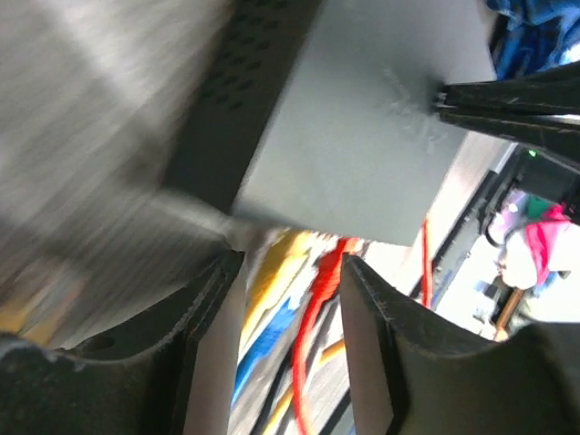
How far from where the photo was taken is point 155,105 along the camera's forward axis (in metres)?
0.101

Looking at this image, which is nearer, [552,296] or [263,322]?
[263,322]

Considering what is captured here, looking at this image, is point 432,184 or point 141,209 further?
point 432,184

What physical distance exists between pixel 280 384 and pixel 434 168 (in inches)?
5.36

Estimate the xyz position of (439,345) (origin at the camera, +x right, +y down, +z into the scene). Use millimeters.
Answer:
(24, 21, 70)

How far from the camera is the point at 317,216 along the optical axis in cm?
13.2

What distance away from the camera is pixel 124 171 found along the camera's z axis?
0.103 m

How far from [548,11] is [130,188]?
0.225 meters

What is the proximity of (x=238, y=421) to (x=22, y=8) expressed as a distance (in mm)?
198

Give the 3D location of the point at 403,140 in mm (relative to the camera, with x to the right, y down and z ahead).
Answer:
(42, -29, 159)

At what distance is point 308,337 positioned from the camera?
0.220 metres

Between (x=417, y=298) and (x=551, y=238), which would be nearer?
(x=417, y=298)

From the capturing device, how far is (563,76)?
0.160m

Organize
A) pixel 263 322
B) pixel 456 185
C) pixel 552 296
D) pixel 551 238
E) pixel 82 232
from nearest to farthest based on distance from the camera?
pixel 82 232 → pixel 263 322 → pixel 456 185 → pixel 551 238 → pixel 552 296

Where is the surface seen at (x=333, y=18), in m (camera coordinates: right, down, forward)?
(0.010, -0.045, 0.097)

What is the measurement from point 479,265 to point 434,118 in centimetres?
57.5

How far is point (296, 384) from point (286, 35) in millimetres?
185

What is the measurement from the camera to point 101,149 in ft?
0.314

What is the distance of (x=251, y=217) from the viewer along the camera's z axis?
4.21 inches

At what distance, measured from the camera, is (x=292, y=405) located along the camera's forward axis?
0.267 m

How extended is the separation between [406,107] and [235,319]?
9.1 centimetres

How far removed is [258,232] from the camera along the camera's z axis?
0.158 meters

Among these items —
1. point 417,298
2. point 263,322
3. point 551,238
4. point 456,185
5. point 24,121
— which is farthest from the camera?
point 551,238
